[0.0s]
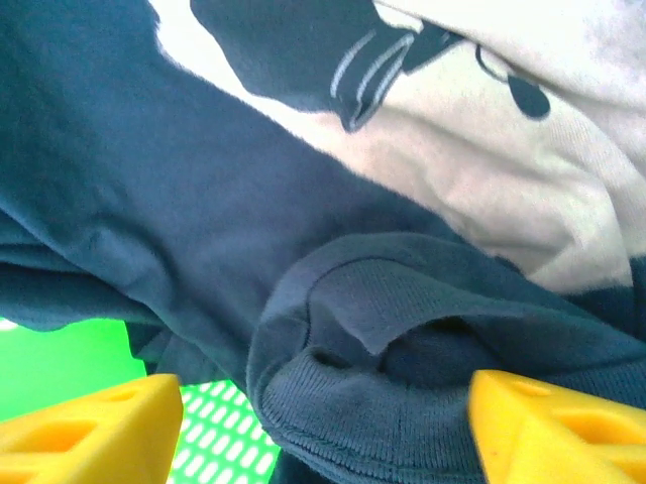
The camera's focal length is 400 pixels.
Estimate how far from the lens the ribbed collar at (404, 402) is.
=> Approximately 92 mm
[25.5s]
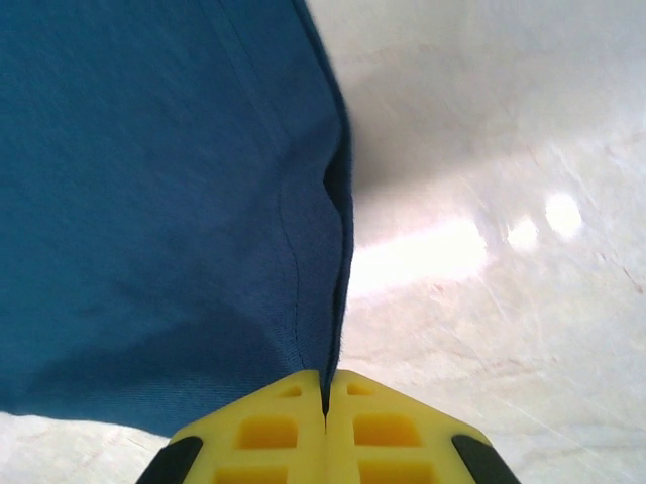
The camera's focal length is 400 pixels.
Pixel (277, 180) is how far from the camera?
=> Approximately 136 mm
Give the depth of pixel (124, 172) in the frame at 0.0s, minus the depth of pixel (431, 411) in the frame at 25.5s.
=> 102 mm
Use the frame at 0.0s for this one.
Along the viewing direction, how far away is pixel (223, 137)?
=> Approximately 161 mm
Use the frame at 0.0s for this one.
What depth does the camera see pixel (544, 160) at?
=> Approximately 109 mm
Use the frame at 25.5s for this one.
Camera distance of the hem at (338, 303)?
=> Approximately 142 mm
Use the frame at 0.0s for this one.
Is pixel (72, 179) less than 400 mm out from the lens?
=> Yes
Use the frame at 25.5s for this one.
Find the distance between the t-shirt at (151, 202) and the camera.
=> Approximately 151 mm
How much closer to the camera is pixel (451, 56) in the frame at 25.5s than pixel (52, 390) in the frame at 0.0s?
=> 68 mm
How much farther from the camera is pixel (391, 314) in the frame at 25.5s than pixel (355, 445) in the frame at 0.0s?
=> 68 mm
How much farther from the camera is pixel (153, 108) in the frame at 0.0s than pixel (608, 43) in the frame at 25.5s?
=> 58 mm
